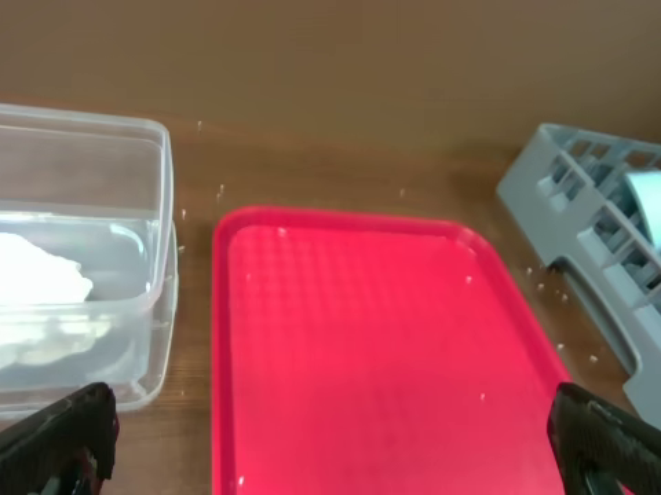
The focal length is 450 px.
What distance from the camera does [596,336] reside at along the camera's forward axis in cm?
45.3

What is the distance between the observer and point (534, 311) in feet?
1.502

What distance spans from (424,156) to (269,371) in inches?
16.42

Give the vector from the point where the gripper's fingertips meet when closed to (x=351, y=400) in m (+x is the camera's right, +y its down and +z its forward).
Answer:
(0.016, 0.081, 0.238)

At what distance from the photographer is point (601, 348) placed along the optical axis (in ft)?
1.449

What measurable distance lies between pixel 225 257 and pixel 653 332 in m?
0.389

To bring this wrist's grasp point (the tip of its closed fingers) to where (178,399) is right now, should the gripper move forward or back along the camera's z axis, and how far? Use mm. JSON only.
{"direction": "forward", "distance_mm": 210}

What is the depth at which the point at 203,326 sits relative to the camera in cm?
35.1

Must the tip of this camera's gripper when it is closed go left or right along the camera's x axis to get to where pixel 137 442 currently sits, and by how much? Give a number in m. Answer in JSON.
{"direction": "left", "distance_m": 0.122}

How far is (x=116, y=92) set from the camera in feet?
1.710

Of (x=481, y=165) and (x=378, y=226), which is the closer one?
(x=378, y=226)

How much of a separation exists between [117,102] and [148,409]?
0.387 m

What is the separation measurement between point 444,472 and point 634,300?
255 mm

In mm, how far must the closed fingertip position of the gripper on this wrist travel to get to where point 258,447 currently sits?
226

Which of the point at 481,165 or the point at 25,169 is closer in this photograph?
the point at 25,169

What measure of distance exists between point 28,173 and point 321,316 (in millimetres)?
266

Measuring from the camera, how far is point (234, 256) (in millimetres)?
408

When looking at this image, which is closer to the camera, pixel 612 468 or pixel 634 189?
pixel 612 468

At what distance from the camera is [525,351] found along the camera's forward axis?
410 mm

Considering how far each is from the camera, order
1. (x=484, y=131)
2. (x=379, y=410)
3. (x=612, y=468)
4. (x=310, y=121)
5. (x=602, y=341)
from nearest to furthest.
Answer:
(x=612, y=468) < (x=379, y=410) < (x=602, y=341) < (x=310, y=121) < (x=484, y=131)

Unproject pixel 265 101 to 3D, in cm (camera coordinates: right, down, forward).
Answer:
(-8.1, -18.3, 55.8)

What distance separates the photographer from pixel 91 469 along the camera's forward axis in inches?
3.39

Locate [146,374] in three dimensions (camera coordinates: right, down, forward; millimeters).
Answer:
(-126, 87, 307)

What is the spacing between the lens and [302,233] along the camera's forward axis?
0.452 m

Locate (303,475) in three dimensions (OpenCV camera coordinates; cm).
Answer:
(-1.7, 14.7, 28.8)

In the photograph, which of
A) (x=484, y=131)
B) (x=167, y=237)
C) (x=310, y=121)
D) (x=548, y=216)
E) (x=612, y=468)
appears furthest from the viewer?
(x=484, y=131)

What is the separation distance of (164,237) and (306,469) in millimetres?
174
